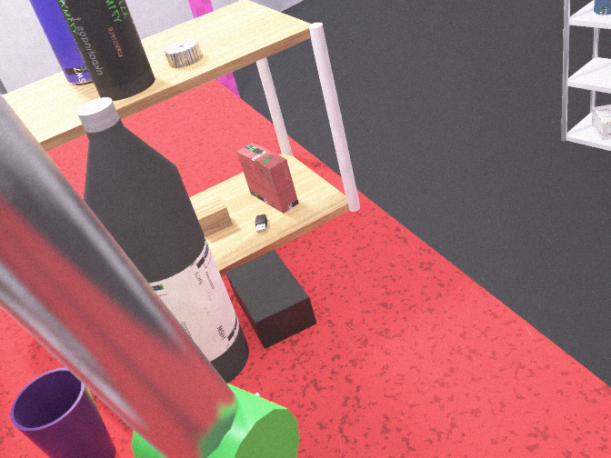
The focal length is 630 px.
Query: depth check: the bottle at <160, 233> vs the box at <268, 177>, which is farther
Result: the box
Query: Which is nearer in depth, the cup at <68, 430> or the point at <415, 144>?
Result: the cup at <68, 430>
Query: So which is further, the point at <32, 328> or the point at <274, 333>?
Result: the point at <274, 333>
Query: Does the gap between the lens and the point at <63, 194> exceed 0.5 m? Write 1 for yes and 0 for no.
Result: 0
